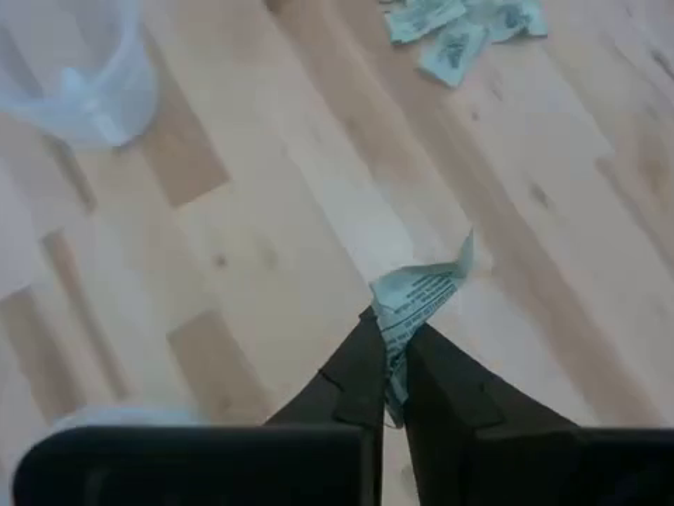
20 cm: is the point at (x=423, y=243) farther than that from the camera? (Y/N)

Y

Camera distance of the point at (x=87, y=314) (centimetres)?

31.0 cm

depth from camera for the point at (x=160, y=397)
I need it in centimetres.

30.3 cm

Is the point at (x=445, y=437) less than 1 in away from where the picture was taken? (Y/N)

N

